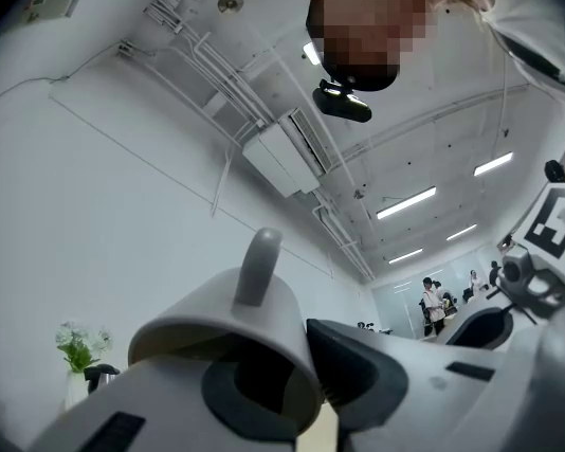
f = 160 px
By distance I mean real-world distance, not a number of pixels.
Going straight from pixel column 291, row 275 to pixel column 327, row 271 covers one hundred twenty-three centimetres.
The depth at pixel column 343, row 299 is two hundred eighty-five centimetres.
Comparing how far pixel column 440, row 191 and pixel column 298, row 252 are from the camera, the nearer is pixel column 298, row 252.
Judging by eye, pixel column 291, row 275 is one hundred eighty-three centimetres from the camera.
The actual distance between pixel column 378, row 208 and pixel column 343, row 299 is close to two hundred twenty-five centimetres.
Measured from the camera, pixel column 374, row 272 is four hundred eighty-nine centimetres away.
